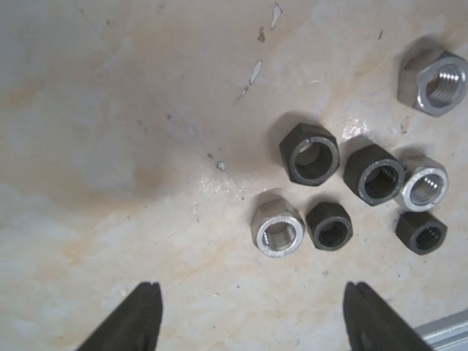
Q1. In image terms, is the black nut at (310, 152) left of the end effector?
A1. No.

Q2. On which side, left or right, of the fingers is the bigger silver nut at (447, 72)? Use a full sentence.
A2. The lateral correction needed for the bigger silver nut at (447, 72) is to the right.

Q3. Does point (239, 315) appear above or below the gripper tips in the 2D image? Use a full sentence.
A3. In the 2D image, point (239, 315) is below the gripper tips.

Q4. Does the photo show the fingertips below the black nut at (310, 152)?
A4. Yes.

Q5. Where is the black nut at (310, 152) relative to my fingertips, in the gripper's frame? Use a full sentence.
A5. In gripper coordinates, the offset from the fingertips to the black nut at (310, 152) is 3.0 cm to the right, 3.0 cm up and 4.2 cm forward.

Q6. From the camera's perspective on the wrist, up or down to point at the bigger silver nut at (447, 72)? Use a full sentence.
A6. To point straight at the bigger silver nut at (447, 72), the robot's hand shifts in its camera picture up.

